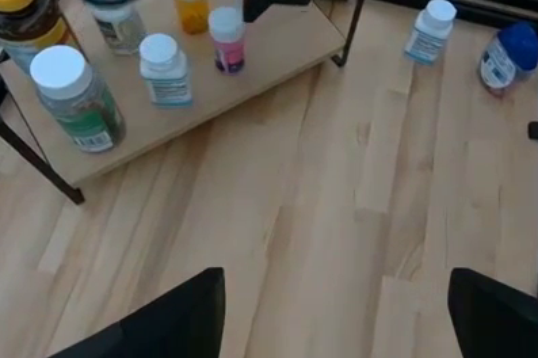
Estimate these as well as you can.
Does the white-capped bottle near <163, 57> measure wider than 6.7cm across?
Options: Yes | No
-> No
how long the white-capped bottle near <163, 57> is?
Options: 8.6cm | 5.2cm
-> 8.6cm
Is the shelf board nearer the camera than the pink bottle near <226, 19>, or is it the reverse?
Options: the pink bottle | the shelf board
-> the pink bottle
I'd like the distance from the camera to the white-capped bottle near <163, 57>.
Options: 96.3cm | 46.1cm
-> 46.1cm
